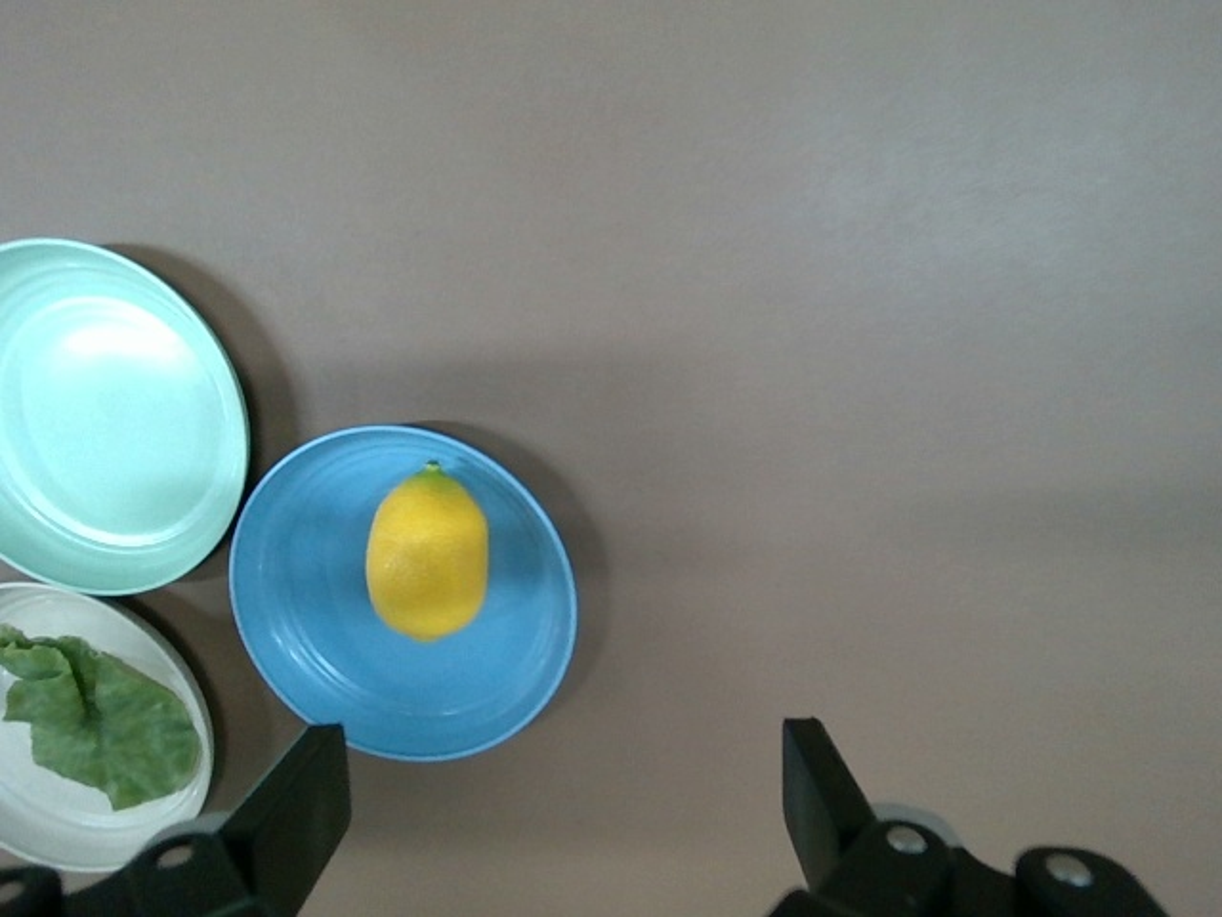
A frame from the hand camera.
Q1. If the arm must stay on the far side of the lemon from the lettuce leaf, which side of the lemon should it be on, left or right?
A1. Right

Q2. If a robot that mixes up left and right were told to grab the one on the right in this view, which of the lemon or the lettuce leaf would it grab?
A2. The lettuce leaf

